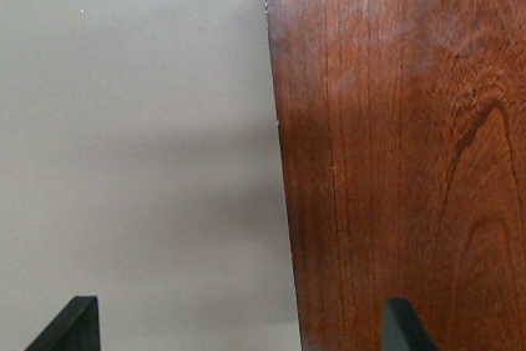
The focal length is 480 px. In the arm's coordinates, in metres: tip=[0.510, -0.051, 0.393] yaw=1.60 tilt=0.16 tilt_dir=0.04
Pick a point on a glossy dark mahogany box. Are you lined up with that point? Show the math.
Glossy dark mahogany box: pixel (451, 70)
Spot straight below the gripper: (261, 94)
Offset right in the image ≈ 0.140 m
Offset up in the image ≈ 0.052 m
Image right, in the arm's axes = (cos(yaw), sin(yaw)) = (cos(1.60), sin(1.60)) = (-0.029, 1.000)
Image up, in the arm's axes = (-sin(yaw), cos(yaw)) = (-1.000, -0.029)
Move = offset right · image right + offset up · image up = 0.140 · (-0.029, 1.000) + 0.052 · (-1.000, -0.029) = (-0.056, 0.138) m
Goal = tip + move = (0.510, -0.051) + (-0.056, 0.138) = (0.454, 0.087) m
Length of the move = √((-0.056)² + 0.138²) = 0.149 m
Lined up (within 0.02 m)? 0.149 ≥ 0.02, so no
